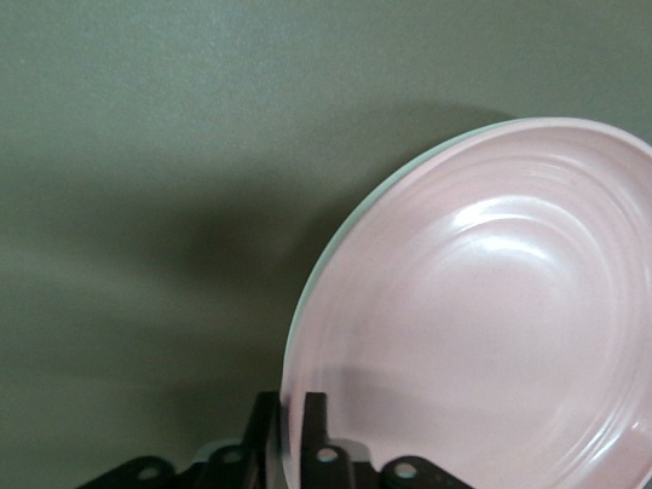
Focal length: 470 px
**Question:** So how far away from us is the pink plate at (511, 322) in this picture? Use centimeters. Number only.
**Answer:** 17.5

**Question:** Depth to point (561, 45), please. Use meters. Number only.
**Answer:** 0.180

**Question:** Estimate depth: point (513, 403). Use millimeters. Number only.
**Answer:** 185

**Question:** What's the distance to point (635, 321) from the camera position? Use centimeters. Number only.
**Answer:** 18.3

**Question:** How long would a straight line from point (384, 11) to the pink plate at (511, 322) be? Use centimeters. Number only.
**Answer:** 12.1

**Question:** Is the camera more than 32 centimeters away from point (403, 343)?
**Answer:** No.

